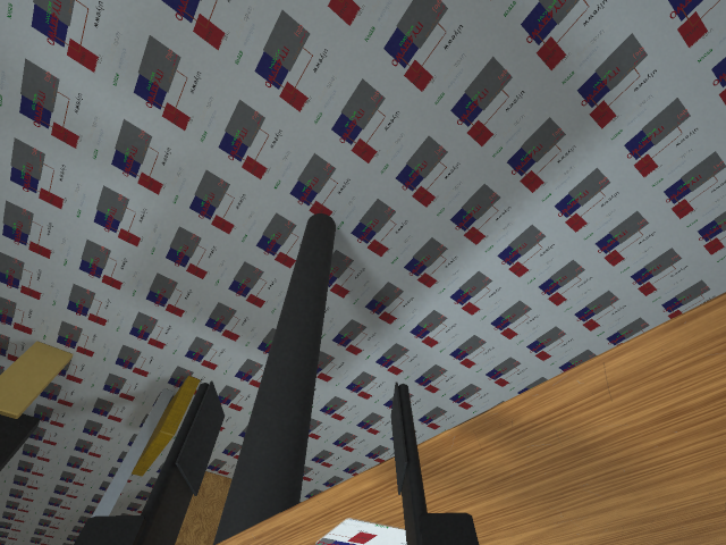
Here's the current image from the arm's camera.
Operator: quick check: the card left or right of the tool tip
Robot: Right.
Operator: quick check: pixel 247,543 left or right of the tool tip
Robot: Left.
Operator: quick check: pixel 261,410 left or right of the tool tip
Robot: Left.
Operator: if the hand moves 500 millimeters straight ahead, does it still fall short of pixel 261,410
Robot: No.
Operator: Given the gripper's current pointing direction, how far ahead of the fingertips is the card (mm)?
Robot: 6 millimeters.
